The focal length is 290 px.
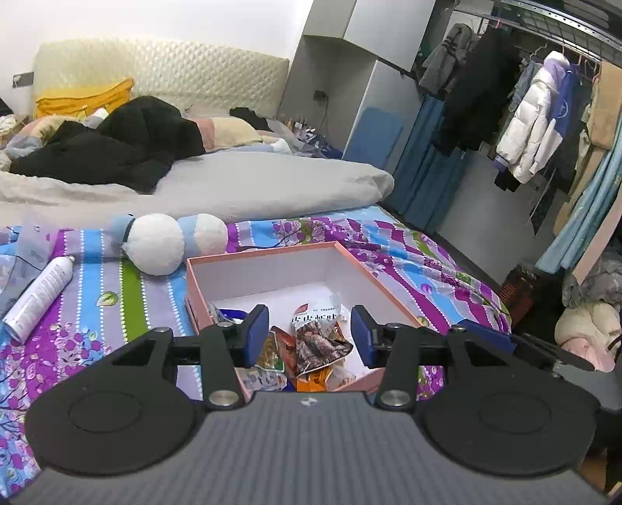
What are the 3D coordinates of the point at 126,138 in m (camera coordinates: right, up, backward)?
(-0.590, 0.340, -0.748)

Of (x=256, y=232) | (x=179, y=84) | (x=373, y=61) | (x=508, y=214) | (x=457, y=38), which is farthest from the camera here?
(x=508, y=214)

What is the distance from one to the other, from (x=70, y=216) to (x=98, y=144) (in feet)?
0.81

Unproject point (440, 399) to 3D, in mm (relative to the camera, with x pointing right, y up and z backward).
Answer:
(30, -36, -56)

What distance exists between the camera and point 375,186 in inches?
48.06

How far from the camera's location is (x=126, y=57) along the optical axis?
1.21m

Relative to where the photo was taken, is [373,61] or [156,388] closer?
[156,388]

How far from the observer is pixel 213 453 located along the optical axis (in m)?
0.04

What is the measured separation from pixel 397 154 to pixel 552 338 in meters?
1.97

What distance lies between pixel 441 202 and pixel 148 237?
240.9cm

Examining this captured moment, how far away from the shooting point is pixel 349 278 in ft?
2.04

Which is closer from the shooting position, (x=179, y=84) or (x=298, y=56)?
(x=179, y=84)

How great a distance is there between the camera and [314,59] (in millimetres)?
1930

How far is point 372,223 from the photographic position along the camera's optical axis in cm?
104.9

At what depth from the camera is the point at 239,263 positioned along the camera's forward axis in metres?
0.53

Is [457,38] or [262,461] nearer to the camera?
[262,461]

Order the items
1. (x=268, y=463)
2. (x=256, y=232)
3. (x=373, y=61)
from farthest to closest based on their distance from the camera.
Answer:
(x=373, y=61) → (x=256, y=232) → (x=268, y=463)

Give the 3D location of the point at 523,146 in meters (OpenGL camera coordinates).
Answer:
(0.970, 0.449, -1.011)

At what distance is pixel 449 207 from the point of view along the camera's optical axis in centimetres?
237.6

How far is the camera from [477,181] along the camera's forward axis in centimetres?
211.5

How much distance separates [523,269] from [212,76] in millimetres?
2392

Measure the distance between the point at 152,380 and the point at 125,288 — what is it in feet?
1.77

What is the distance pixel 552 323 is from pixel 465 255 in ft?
3.88
